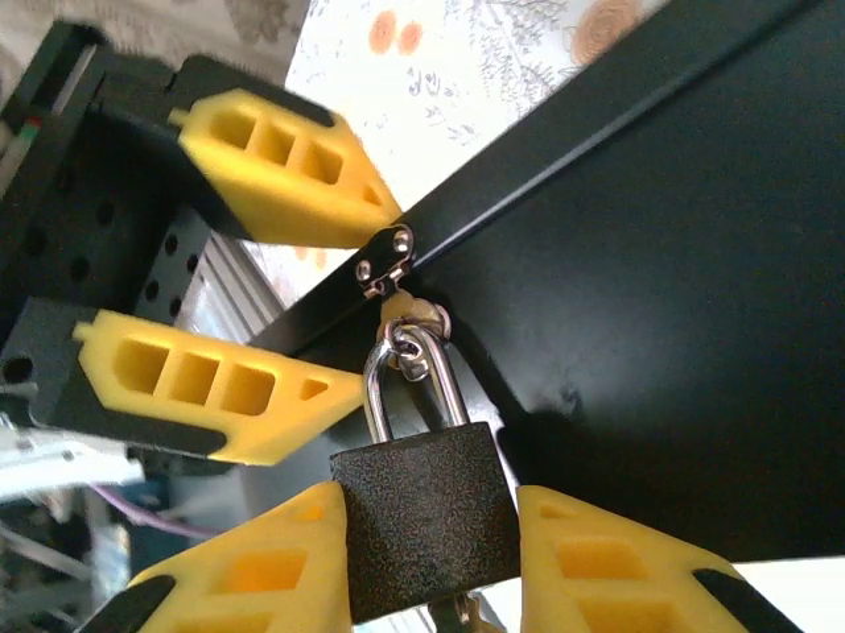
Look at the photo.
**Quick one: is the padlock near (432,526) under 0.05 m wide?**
yes

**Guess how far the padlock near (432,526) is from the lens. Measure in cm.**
8.7 cm

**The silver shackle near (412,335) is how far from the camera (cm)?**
11.3 cm

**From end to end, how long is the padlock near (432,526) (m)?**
0.055 m

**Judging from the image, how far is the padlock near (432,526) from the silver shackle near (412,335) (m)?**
0.041 m

